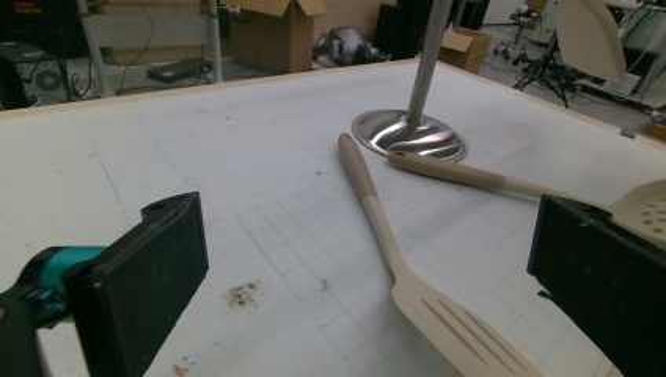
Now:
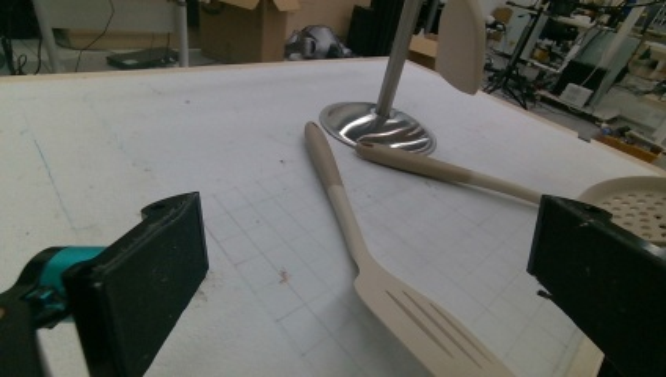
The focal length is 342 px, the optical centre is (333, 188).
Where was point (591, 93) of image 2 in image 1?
[639, 79]
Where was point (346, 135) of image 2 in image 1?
[377, 145]
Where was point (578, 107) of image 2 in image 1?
[625, 95]
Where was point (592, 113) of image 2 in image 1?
[641, 101]
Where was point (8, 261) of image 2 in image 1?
hidden
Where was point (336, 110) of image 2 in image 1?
[368, 119]
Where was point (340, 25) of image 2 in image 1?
[366, 25]
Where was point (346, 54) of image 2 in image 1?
[374, 54]
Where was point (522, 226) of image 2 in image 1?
hidden
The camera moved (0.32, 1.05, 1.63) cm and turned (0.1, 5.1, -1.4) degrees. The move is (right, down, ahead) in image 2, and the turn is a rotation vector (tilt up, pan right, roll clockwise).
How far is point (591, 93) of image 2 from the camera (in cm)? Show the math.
Match in image 1: (639, 79)
Lens distortion: small
With the camera's turn undone = (639, 79) rotated by (-0.1, -5.1, 1.4) degrees = (590, 94)
Shift in x = 590 − 591 = -1 px, too small to triangulate
Depth by eye ≈ 292.4 cm
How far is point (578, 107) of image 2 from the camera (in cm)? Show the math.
Match in image 1: (625, 95)
Lens distortion: small
With the camera's turn undone = (625, 95) rotated by (-0.1, -5.1, 1.4) degrees = (578, 108)
Shift in y = 108 − 107 = 1 px, too small to triangulate
Depth by eye ≈ 294.1 cm
